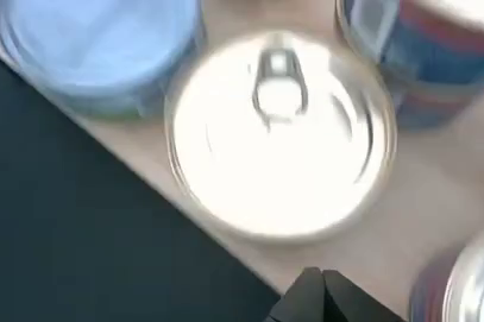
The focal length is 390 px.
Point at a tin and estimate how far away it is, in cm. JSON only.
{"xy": [283, 143], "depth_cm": 14.2}
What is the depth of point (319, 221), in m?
0.14
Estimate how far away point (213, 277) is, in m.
0.21
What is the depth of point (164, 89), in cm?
17.0
